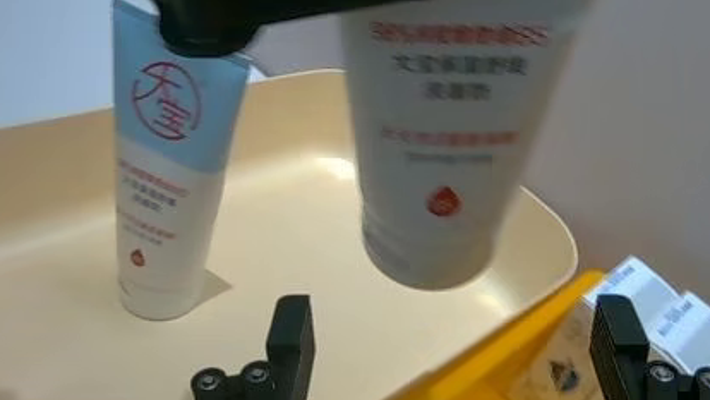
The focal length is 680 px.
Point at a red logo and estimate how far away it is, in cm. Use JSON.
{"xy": [163, 91], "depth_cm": 32.0}
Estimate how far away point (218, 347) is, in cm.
38.9
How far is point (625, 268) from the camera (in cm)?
37.7
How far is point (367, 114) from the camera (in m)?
0.175
